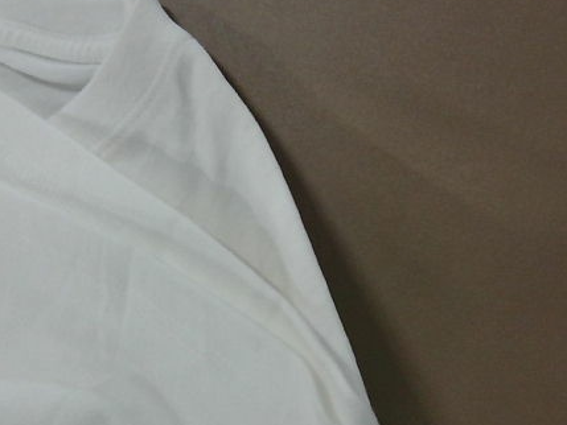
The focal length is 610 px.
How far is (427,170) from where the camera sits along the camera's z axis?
0.200m

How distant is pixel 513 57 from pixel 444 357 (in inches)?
3.89

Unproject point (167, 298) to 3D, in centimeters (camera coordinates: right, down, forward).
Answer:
(-4.2, 3.1, 22.2)

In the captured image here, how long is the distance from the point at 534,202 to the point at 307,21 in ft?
0.321

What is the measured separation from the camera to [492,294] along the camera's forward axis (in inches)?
7.61

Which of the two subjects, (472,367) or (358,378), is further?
(472,367)

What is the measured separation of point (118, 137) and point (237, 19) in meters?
0.062

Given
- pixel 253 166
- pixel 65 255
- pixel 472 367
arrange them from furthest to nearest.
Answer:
pixel 65 255 > pixel 253 166 > pixel 472 367

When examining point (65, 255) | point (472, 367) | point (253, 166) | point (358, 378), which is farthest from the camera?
point (65, 255)

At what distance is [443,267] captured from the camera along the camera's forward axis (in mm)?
198

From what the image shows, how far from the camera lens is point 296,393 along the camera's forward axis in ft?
0.613

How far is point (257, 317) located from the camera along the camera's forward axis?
0.201 m

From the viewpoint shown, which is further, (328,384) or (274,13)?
(274,13)

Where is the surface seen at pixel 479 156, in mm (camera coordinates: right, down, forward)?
(63, -18, 195)

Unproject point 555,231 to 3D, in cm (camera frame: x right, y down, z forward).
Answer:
(8.4, 0.6, 18.8)

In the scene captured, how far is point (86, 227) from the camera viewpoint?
233 millimetres

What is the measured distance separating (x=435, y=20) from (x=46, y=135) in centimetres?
15.0

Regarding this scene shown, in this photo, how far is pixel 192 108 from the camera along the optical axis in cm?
22.2

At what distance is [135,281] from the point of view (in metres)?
0.226

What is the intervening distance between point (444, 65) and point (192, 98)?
89 millimetres

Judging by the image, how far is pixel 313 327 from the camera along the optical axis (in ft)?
0.614

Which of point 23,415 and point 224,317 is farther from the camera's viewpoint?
point 23,415

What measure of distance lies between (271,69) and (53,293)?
119 mm
